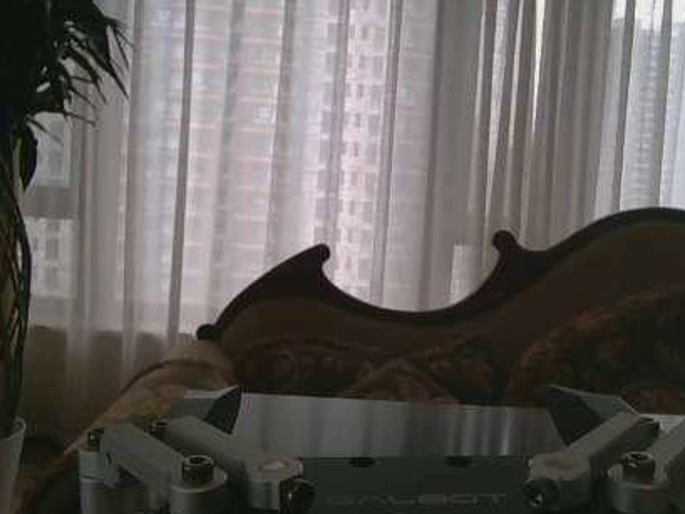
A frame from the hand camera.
Of the two, the point at [484, 183] and the point at [504, 282], the one nearest the camera is the point at [504, 282].
The depth of the point at [441, 390] is 1.7 m.
The point at [223, 97] has a depth from the camera of 2.5 m.
From the viewpoint of this photo, the point at [307, 111] is 2.5 m away.
From the lens, the point at [159, 27] is about 2.5 m away.
A straight line from the point at [504, 282] to the point at [419, 226] would be 0.6 m long.
The point at [419, 226] appears at a camera distance of 2.5 m.
